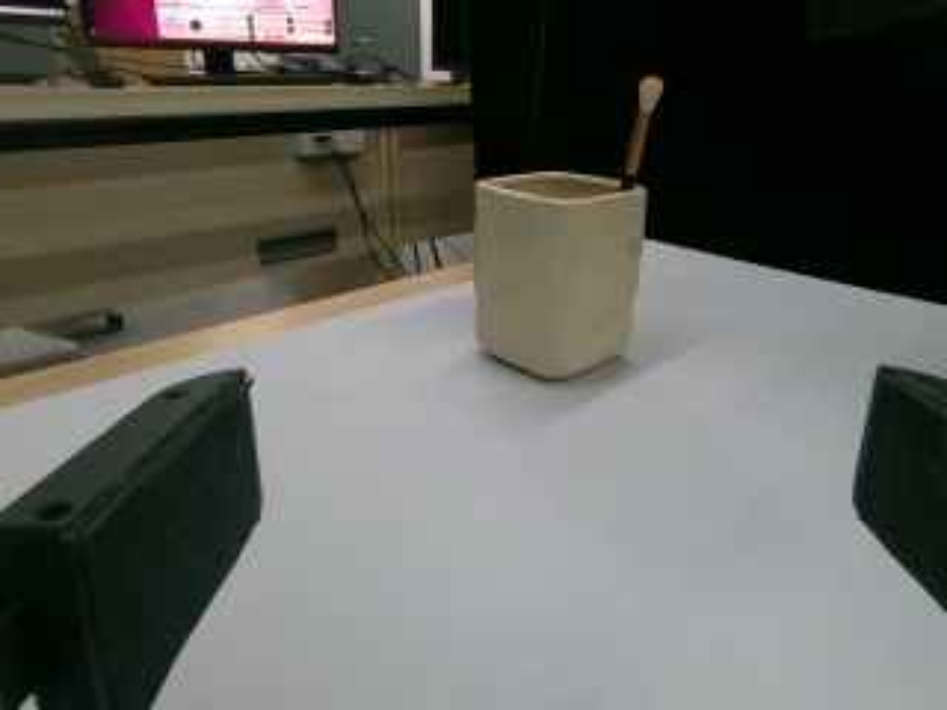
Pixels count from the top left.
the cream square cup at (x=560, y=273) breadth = 9.6 cm
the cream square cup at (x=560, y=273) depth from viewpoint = 34.7 cm
